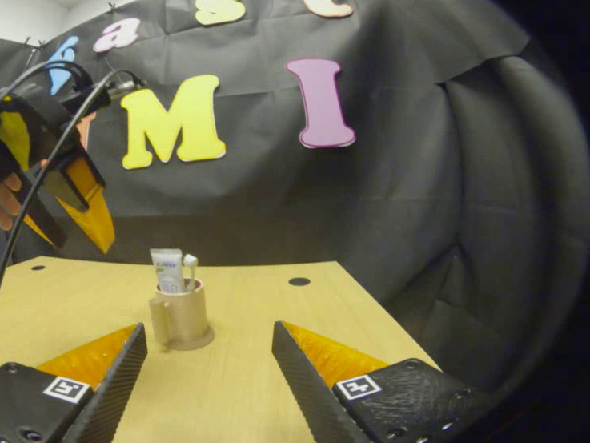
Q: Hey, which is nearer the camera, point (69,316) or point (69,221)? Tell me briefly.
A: Point (69,316), by the look of it.
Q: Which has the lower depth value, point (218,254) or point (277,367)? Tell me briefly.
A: Point (277,367), I think.
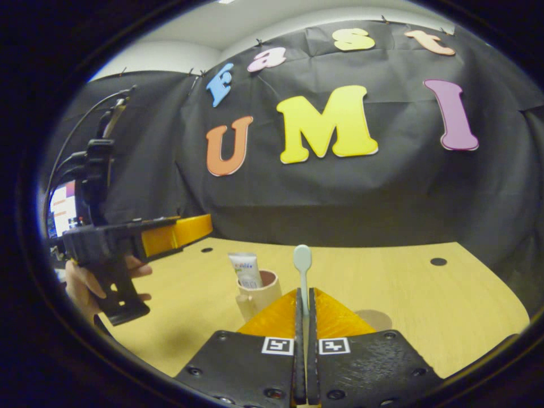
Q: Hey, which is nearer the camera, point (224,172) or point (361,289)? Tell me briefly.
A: Point (361,289), by the look of it.
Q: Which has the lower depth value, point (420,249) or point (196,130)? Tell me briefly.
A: Point (420,249), I think.
